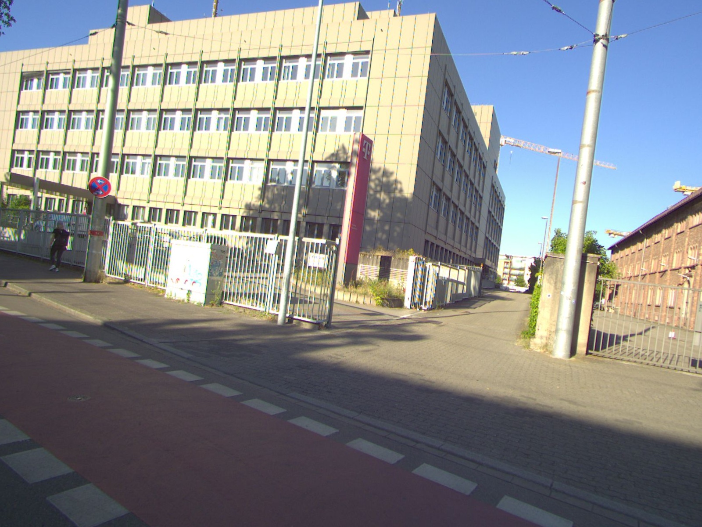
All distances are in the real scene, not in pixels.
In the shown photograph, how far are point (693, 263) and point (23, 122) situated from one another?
248 ft

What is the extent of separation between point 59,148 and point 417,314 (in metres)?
54.0

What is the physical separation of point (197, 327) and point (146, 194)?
142 feet

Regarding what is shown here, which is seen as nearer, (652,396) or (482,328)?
(652,396)

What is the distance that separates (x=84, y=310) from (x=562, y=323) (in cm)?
1035

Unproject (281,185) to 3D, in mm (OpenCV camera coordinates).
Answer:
(-6300, -6891, 40536)

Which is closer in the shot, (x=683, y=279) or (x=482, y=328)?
(x=482, y=328)

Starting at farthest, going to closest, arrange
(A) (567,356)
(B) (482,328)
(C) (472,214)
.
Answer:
1. (C) (472,214)
2. (B) (482,328)
3. (A) (567,356)

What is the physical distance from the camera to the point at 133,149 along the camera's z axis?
48.1 meters

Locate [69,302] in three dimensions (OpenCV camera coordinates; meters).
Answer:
(-6.13, 0.83, 9.94)

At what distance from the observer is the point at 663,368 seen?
32.1 feet

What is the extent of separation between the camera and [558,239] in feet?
43.0

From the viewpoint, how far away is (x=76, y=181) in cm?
5178

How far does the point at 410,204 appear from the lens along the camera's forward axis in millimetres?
34972

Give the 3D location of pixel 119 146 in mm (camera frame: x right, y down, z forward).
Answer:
(-25005, -12171, 49197)

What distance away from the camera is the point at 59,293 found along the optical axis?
11.2 metres

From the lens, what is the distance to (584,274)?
1023 centimetres

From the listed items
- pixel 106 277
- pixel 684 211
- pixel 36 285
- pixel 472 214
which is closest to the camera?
pixel 36 285

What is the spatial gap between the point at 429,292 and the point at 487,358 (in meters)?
8.35

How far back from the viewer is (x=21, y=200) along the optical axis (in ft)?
165

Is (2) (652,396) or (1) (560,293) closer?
(2) (652,396)

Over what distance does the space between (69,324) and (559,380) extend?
865 centimetres

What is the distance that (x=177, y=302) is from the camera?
447 inches
